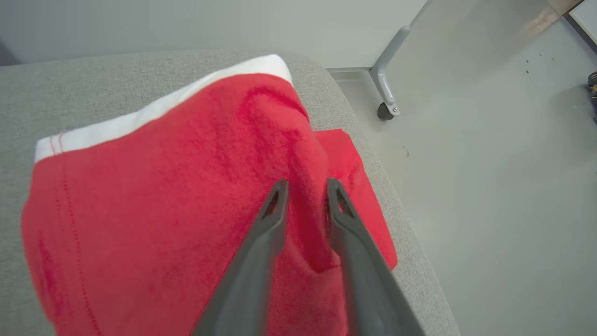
camera to the spot at (119,81) distance pls 0.215 metres
Looking at this photo, what's the depth of the spot at (311,108)? 0.277 metres
How much distance lies between the spot at (116,79) and the spot at (311,108), point to point? 0.201 metres
How much distance separates the camera from the spot at (107,105)? 0.201 metres
Depth reading at the spot at (74,109)? 0.191 metres
Find the distance between the spot at (139,86) and the spot at (107,105). 0.033 metres
Distance, the spot at (74,109) to the spot at (119,81)? 0.046 metres
